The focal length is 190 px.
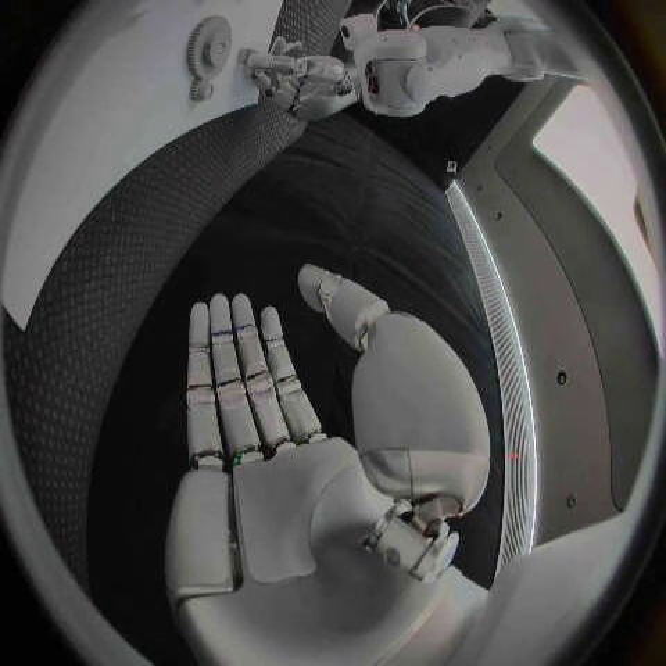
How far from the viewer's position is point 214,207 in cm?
27.0

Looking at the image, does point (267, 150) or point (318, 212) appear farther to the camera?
point (318, 212)

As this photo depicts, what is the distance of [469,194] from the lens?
2.05m

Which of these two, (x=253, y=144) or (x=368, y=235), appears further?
(x=368, y=235)

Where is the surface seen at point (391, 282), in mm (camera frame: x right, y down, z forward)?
(357, -221, 999)

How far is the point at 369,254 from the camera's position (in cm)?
100.3

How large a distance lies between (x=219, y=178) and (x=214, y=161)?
0.117 ft

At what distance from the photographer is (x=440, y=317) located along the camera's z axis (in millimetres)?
1085

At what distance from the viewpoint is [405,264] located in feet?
3.67

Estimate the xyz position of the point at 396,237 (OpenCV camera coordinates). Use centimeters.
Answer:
(46.9, -51.8, 118.1)

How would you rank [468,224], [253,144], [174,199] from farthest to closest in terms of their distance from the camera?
[468,224] → [253,144] → [174,199]

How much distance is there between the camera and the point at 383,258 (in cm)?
104.1

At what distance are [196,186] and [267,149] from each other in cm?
25.0

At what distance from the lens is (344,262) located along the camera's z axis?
0.90 metres

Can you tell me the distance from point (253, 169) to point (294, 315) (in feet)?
1.32

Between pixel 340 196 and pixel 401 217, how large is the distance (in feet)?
1.86

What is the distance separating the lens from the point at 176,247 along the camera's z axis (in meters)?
0.21

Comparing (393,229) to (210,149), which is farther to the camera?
(393,229)

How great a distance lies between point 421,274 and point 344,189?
2.296 ft

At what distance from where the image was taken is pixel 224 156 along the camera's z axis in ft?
0.74

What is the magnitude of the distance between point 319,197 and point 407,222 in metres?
0.77

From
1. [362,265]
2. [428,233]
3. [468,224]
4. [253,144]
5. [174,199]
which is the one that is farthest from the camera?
[468,224]

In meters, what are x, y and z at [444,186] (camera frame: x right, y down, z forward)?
(1.901, -1.896, 2.357)
